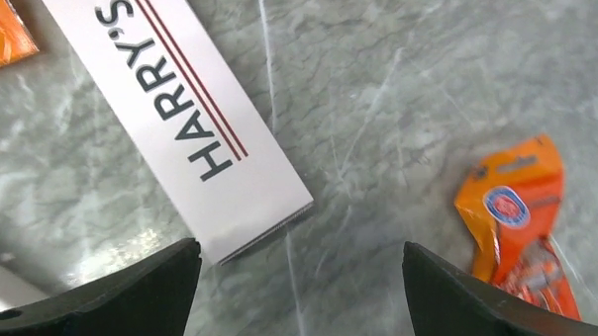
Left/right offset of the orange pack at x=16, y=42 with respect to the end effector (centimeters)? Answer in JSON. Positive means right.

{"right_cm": -14.2}

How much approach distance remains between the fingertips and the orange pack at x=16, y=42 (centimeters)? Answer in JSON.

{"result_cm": 9.8}

